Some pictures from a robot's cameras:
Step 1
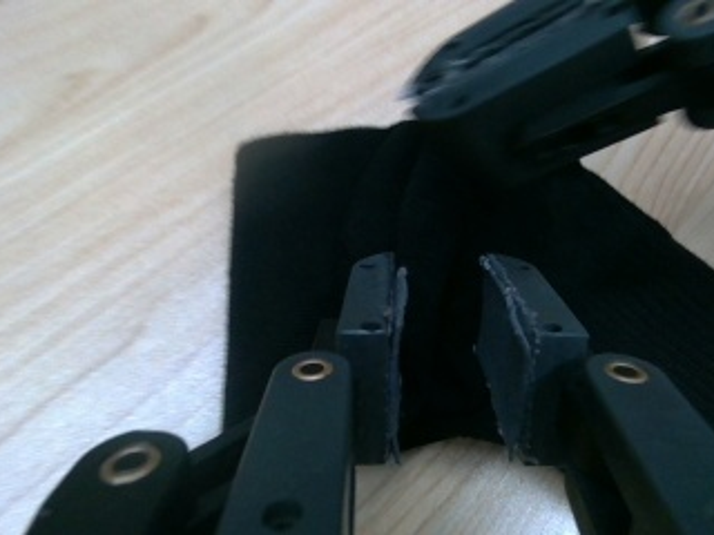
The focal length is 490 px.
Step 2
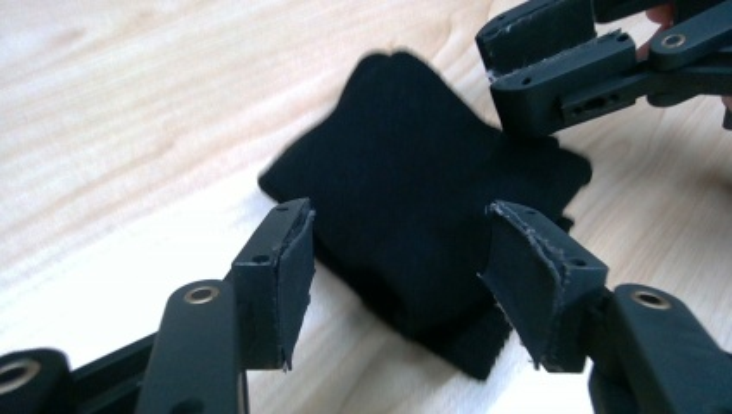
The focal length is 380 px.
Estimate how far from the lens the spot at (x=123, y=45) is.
18.9 cm
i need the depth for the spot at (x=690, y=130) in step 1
16.7 cm
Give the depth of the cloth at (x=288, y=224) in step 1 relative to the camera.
13.1 cm
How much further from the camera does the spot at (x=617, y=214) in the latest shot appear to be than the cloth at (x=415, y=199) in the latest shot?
2.2 cm
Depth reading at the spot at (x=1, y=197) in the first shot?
14.7 cm
